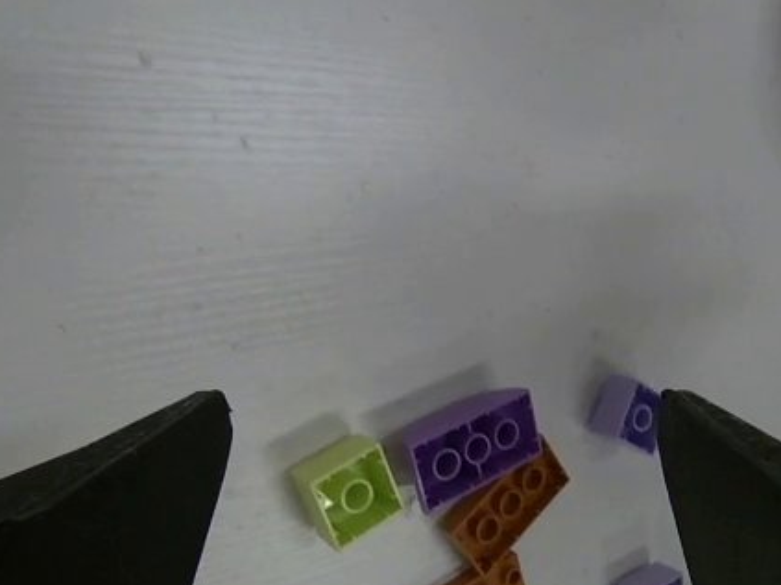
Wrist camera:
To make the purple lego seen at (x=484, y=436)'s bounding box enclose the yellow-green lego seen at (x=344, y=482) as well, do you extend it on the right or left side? left
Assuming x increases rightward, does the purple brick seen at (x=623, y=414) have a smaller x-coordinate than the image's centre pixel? no
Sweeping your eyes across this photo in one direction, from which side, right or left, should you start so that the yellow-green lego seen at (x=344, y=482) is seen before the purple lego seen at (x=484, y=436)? left
